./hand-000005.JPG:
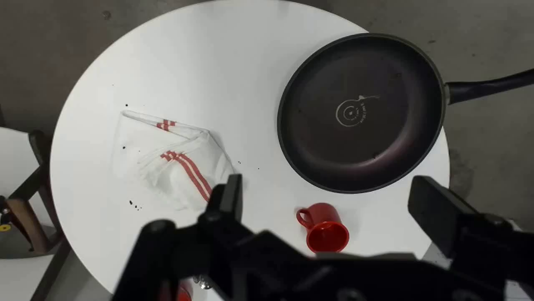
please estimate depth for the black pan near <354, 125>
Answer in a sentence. Relative to the camera, the black pan near <354, 125> sits at a depth of 63.2 cm.
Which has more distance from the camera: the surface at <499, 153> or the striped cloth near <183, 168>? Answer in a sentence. Of the striped cloth near <183, 168> and the surface at <499, 153>, the more distant from the viewpoint is the surface at <499, 153>.
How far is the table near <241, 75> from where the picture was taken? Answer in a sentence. From the viewpoint of this photo, the table near <241, 75> is 59.0 cm away.
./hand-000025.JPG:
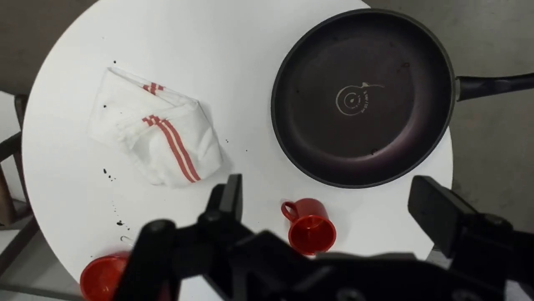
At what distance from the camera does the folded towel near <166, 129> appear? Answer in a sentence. The distance between the lens and the folded towel near <166, 129> is 56.2 cm.
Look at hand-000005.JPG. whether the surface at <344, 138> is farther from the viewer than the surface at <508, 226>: yes
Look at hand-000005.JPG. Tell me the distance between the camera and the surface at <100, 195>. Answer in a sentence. The surface at <100, 195> is at a depth of 69.5 cm.
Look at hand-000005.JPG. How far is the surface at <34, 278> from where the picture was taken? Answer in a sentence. The depth of the surface at <34, 278> is 105.6 cm.
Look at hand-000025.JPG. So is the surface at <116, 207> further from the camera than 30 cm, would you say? yes
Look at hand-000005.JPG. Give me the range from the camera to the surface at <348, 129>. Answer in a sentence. From the look of it, the surface at <348, 129> is 63.5 cm from the camera.
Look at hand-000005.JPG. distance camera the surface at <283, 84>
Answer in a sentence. The camera is separated from the surface at <283, 84> by 59.8 cm.
